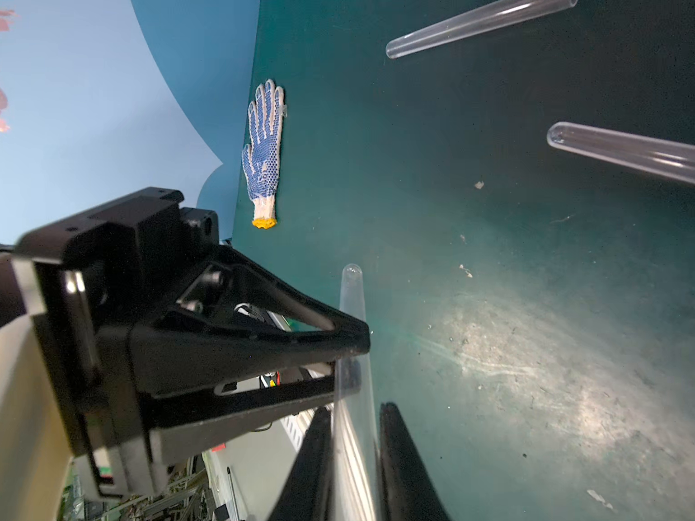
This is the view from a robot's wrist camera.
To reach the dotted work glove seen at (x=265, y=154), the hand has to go left.
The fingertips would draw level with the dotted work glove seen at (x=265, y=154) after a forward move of 0.43 metres.
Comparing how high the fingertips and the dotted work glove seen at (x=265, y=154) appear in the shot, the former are lower.
